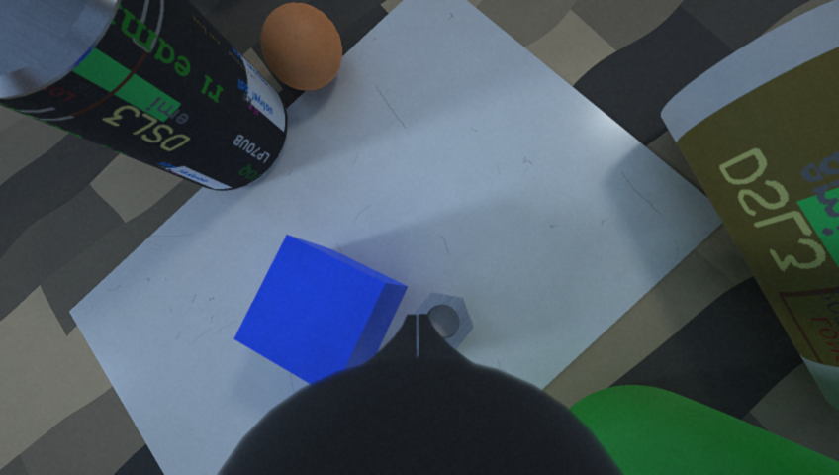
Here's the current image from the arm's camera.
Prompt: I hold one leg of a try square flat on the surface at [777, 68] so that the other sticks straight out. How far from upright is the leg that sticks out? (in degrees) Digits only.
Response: 34

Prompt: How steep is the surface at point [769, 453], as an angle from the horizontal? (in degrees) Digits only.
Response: 89

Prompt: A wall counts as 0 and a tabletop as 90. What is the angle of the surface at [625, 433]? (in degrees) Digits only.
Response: 2

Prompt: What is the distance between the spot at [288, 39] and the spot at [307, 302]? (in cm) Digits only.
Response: 13

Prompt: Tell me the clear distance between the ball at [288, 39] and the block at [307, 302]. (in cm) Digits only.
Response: 9

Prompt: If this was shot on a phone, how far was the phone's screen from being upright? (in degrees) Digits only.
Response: 77

